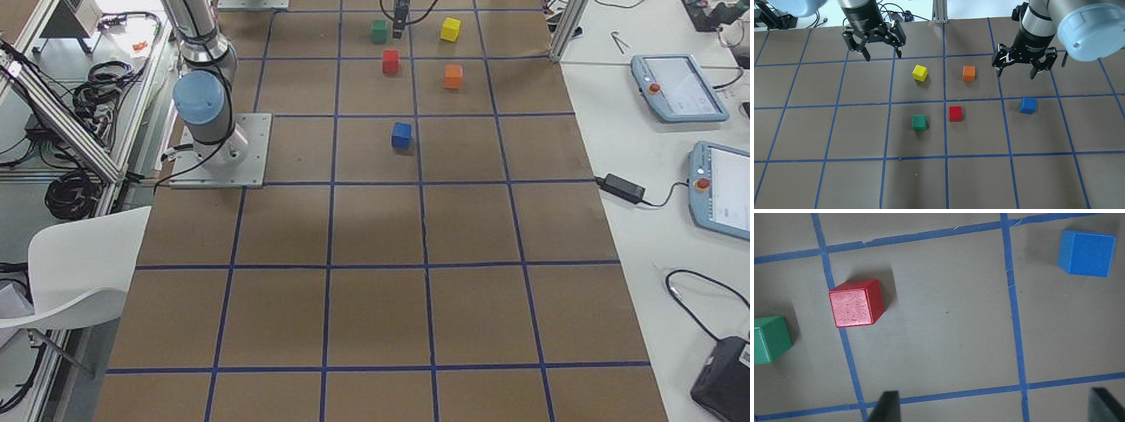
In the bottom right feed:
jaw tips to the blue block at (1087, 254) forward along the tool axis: 21 cm
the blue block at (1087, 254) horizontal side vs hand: right
